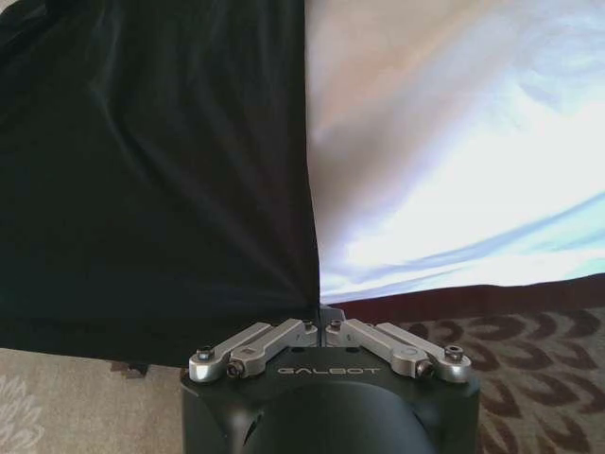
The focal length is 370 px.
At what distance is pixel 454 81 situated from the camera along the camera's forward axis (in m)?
0.245
